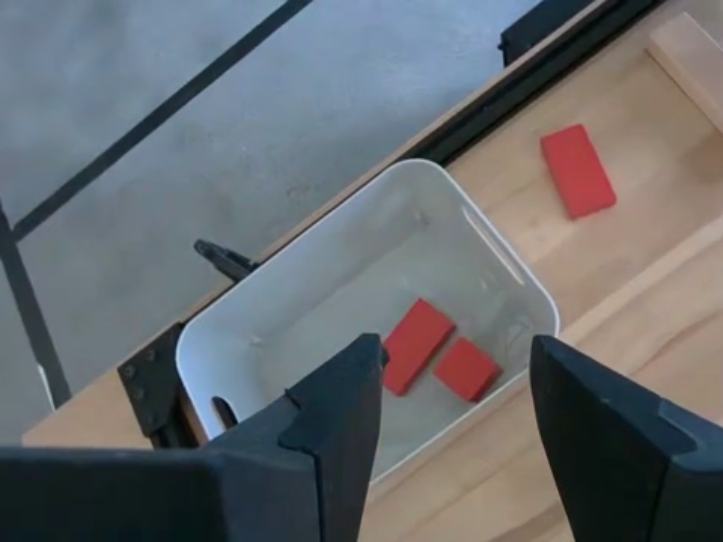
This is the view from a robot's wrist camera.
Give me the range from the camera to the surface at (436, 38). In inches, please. 52.7 in
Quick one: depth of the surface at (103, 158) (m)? 1.619 m
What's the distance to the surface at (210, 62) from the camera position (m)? 1.590 m
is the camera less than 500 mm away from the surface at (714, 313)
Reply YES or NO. YES
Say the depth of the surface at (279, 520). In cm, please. 5.0 cm
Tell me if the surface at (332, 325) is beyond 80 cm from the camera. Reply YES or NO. NO
